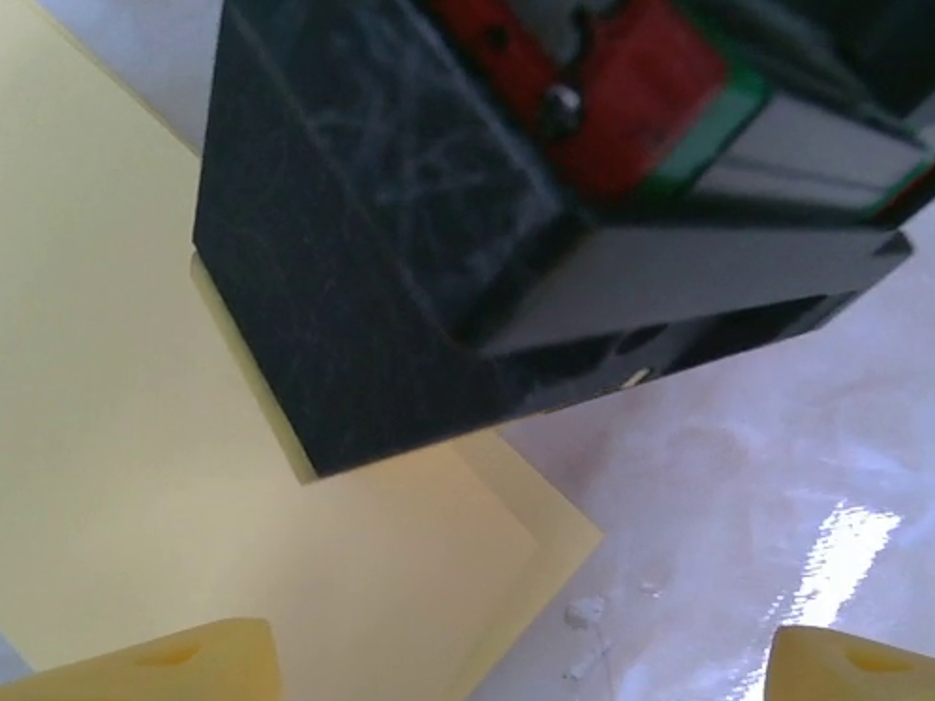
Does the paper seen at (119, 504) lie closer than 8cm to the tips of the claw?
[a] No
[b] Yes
a

